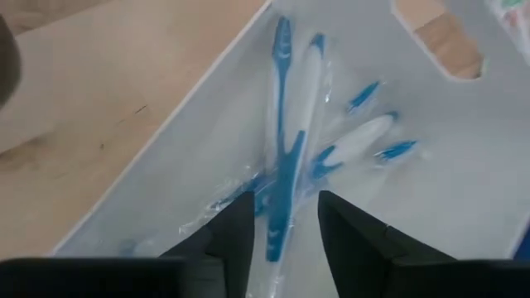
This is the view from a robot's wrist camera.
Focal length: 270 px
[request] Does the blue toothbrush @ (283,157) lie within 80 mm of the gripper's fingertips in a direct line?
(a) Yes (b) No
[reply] (a)
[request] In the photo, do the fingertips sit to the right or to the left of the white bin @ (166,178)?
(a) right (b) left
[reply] (a)
